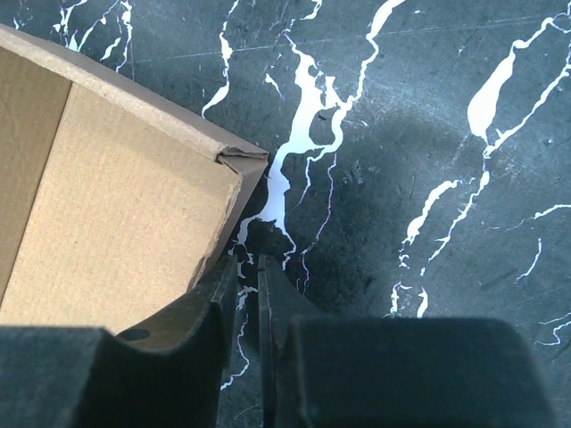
What's the z-distance of the point at (x=431, y=18) from the camera?
Options: 27 centimetres | 13 centimetres | 40 centimetres | 19 centimetres
13 centimetres
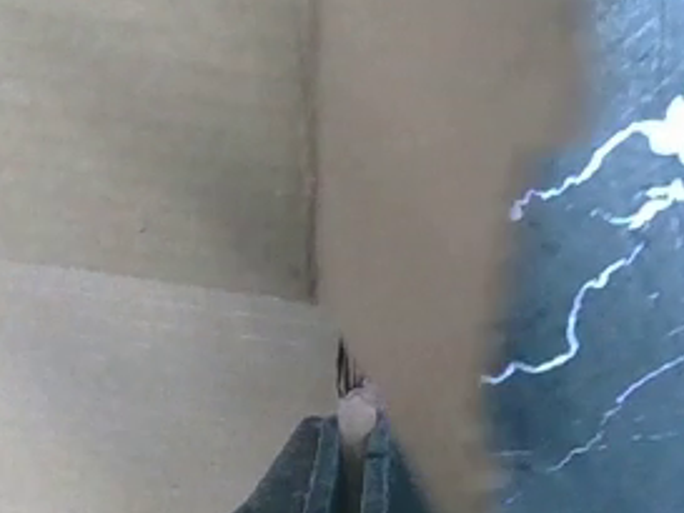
What's the z-distance of the point at (x=547, y=121) from the camera?
Options: 31 centimetres | 18 centimetres
18 centimetres
